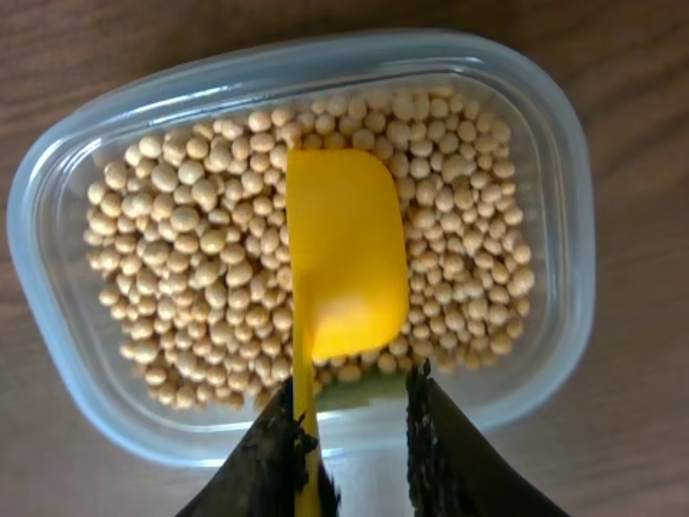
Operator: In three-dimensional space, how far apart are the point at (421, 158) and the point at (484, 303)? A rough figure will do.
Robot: approx. 52 millimeters
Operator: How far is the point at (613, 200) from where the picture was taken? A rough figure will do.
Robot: approx. 195 millimeters
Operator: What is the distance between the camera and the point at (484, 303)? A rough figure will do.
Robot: approx. 154 millimeters
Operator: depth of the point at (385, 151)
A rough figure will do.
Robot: approx. 141 millimeters
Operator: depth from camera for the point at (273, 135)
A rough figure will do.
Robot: approx. 139 millimeters
